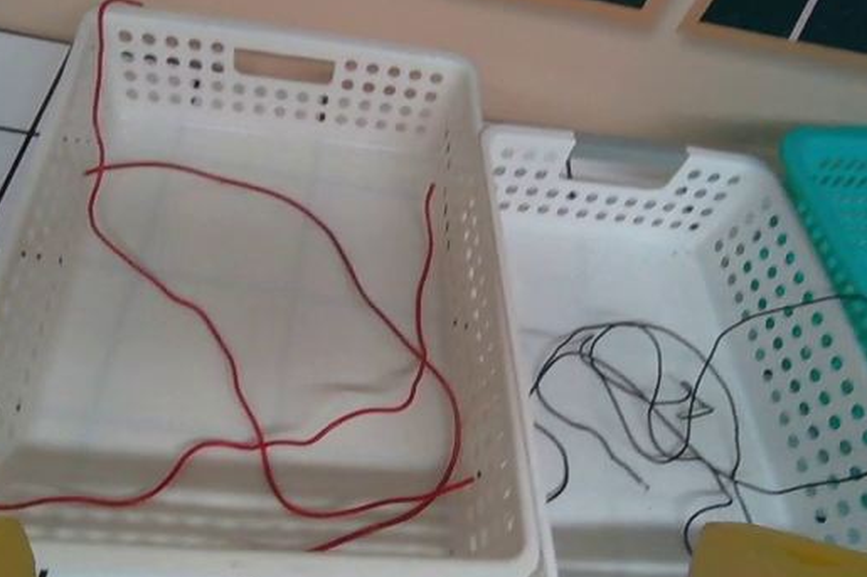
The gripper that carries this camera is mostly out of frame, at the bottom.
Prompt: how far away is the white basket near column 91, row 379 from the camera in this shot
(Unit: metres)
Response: 0.37 m.

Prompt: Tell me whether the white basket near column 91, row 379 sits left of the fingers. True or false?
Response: True.

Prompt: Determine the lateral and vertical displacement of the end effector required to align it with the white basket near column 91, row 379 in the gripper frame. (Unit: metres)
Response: Left: 0.15 m / down: 0.13 m.

